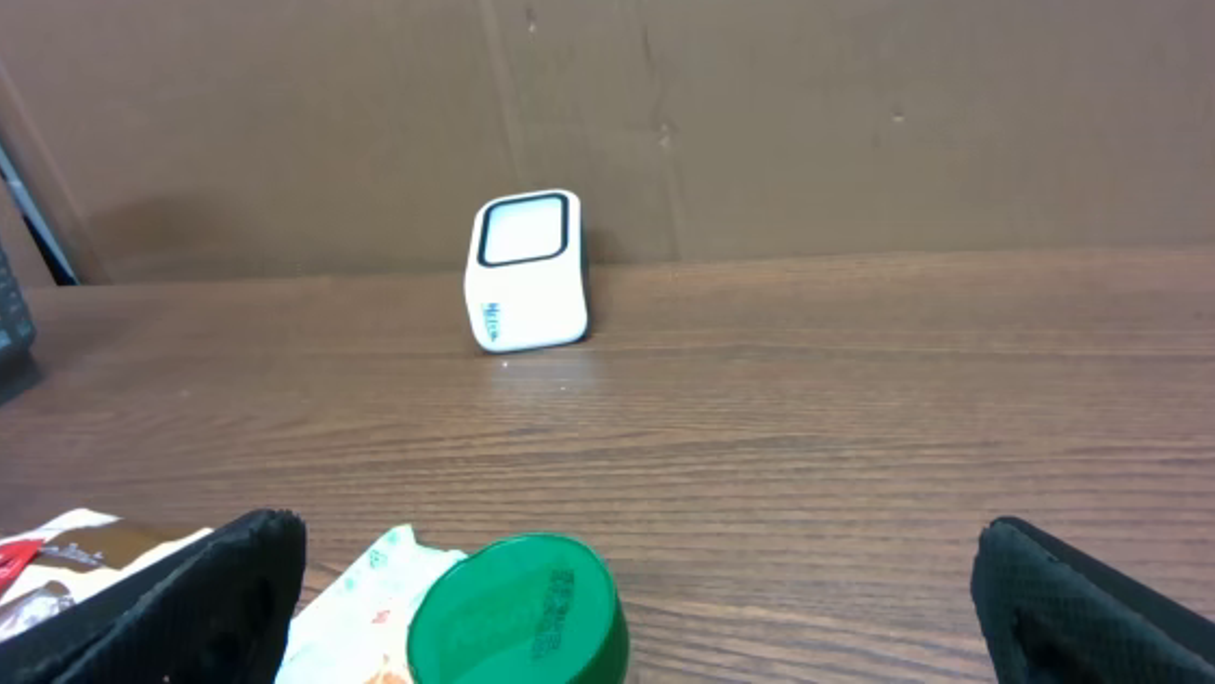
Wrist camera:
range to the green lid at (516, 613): 21.5 centimetres
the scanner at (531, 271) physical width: 9.1 centimetres
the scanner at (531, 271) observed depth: 52.4 centimetres
